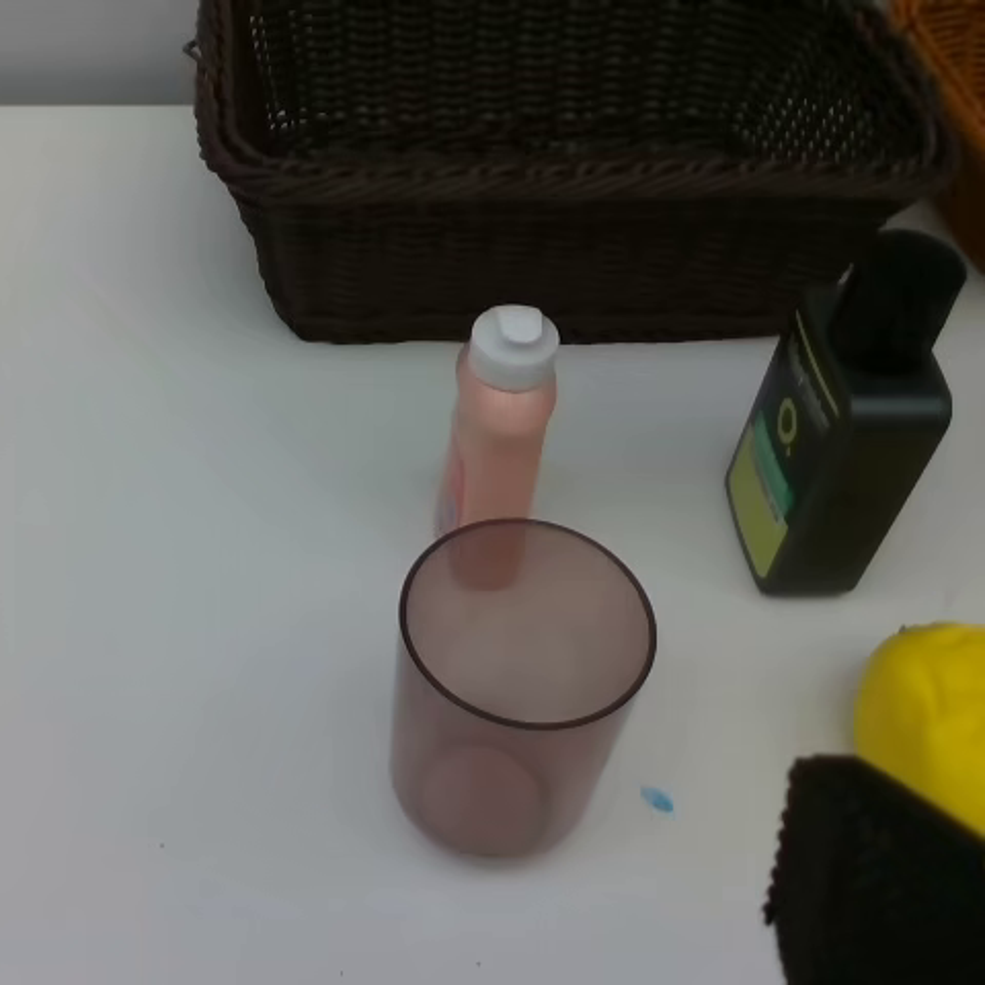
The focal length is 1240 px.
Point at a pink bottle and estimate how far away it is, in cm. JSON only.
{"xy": [501, 442], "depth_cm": 40.3}
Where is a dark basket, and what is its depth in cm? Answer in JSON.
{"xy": [557, 265], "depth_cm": 52.4}
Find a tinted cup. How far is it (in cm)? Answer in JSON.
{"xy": [522, 690], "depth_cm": 37.6}
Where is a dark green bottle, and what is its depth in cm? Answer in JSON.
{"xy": [840, 442], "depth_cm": 40.1}
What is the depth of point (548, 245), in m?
0.511
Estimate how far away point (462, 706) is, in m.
0.333
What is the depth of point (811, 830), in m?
0.115
